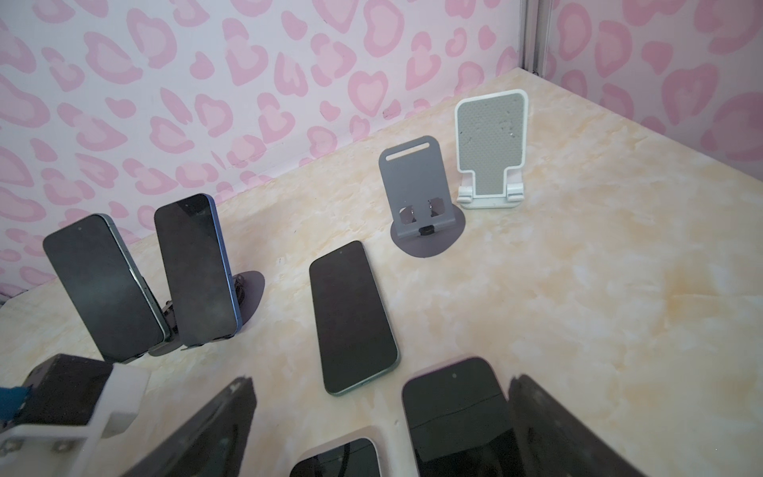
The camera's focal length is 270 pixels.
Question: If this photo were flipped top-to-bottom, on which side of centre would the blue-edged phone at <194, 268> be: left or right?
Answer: Left.

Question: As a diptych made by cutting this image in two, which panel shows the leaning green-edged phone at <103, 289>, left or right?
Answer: Left.

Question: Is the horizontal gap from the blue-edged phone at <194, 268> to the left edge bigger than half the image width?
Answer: No.

